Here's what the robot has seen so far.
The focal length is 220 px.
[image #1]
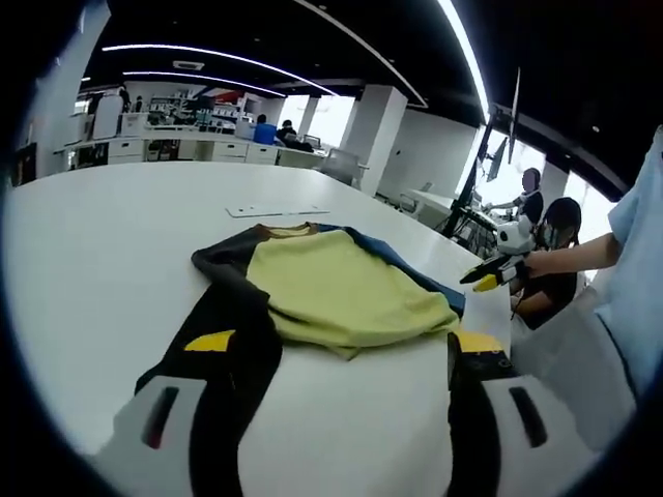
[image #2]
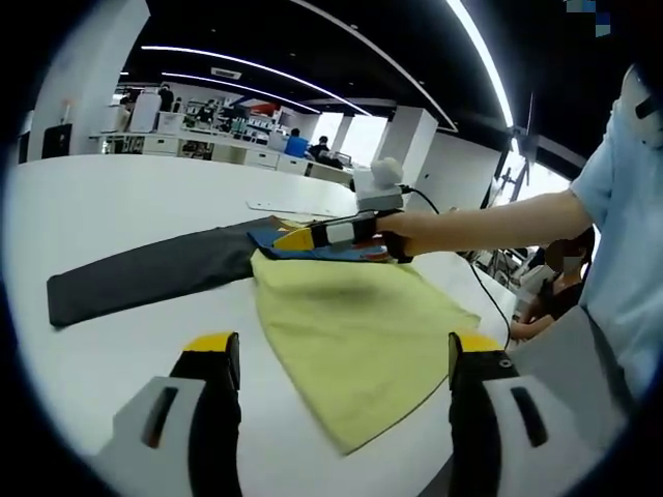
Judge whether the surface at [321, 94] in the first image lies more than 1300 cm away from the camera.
nope
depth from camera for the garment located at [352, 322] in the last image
It's 25.7 cm away.
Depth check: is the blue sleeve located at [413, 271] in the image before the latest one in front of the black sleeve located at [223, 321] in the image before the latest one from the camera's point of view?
nope
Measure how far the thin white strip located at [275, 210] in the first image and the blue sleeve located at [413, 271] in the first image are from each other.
Looks like 34.3 cm.
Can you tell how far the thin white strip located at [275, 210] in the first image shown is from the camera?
It's roughly 50.7 cm from the lens.
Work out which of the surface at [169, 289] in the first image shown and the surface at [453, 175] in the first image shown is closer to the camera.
The surface at [169, 289] in the first image shown is the nearer one.
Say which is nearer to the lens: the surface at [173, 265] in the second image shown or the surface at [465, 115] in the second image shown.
The surface at [173, 265] in the second image shown, I think.
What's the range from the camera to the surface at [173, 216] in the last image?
It's about 31.7 cm away.
